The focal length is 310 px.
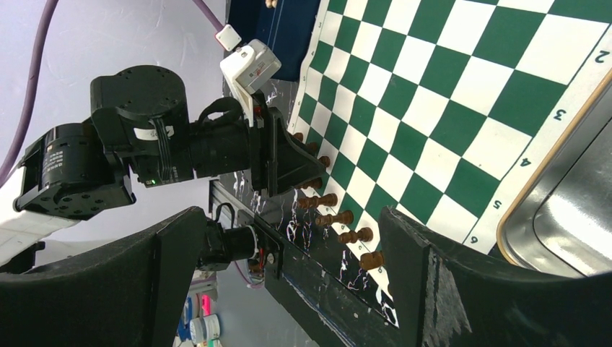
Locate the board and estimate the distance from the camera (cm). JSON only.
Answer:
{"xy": [462, 87], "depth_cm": 25.7}

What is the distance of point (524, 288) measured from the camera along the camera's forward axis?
0.05 metres

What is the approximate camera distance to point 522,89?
22.0 centimetres

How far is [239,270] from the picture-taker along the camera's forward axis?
0.71 metres

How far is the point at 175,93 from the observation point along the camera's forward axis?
24.8cm

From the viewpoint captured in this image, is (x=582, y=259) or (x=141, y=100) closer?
(x=582, y=259)

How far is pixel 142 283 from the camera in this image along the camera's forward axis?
9.2 centimetres

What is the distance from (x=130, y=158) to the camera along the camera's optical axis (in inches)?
11.15

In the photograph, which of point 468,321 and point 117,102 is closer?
point 468,321

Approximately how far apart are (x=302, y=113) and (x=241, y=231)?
262 mm

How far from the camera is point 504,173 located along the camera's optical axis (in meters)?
0.23

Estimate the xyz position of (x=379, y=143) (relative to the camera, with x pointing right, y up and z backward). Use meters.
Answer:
(0.078, 0.036, -0.338)

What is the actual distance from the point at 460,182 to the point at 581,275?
99 millimetres

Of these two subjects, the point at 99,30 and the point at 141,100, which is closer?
the point at 141,100

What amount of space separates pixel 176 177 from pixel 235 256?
0.991 feet

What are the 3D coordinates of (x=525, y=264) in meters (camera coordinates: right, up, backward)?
(0.127, -0.051, -0.181)

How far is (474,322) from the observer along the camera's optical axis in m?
0.07

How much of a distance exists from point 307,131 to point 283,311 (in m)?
0.32
